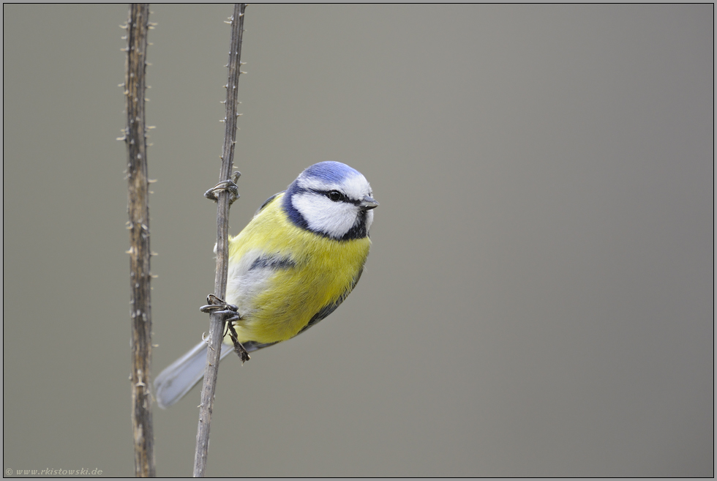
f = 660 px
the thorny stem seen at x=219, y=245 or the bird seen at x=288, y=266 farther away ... bird
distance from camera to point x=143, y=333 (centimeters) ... 22.9
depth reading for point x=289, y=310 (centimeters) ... 25.0
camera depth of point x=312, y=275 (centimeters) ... 24.7
